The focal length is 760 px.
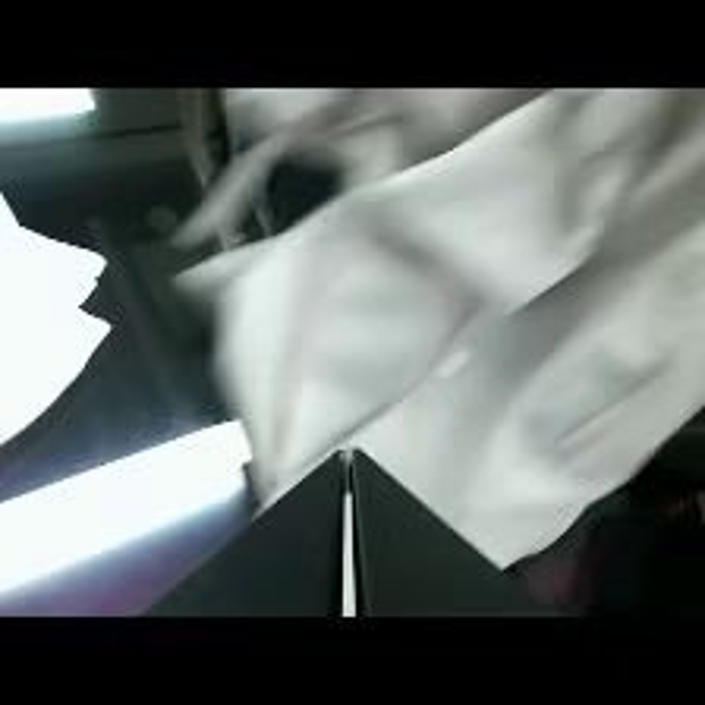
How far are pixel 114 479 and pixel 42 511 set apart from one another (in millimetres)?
55

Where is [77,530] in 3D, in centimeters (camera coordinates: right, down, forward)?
(-17.9, 11.8, 53.7)

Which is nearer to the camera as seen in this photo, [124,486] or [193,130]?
[124,486]

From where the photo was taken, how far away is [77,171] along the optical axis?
28.44 inches

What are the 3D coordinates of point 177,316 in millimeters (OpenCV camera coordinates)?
(-134, -43, 669)

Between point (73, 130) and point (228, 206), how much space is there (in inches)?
6.65

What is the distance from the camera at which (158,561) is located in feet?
1.78

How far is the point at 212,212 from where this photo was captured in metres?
0.75

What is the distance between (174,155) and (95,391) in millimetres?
295

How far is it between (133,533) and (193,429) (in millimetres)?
99

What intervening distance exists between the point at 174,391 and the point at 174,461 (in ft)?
0.21

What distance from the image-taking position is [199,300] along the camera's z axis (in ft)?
2.25

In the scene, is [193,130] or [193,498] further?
[193,130]

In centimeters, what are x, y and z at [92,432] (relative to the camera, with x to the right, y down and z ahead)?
(-18.2, 5.3, 58.2)

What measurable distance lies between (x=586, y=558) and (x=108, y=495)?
0.40 meters

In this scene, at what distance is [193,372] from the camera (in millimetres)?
641

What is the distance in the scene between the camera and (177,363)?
64.1 cm

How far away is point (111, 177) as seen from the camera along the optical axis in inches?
28.82

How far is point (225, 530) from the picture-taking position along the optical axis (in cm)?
57.2

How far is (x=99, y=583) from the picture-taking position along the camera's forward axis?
521mm
